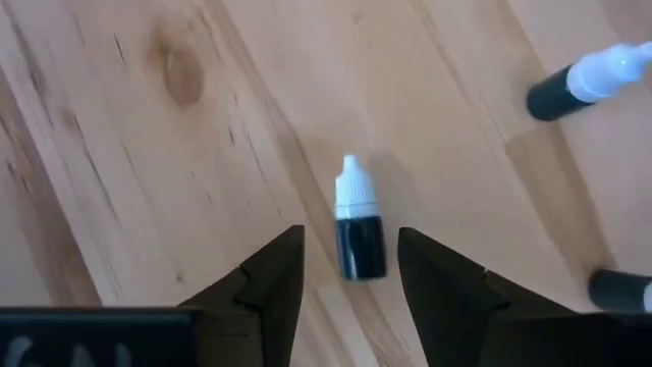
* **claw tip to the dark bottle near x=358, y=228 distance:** 1.7 cm.
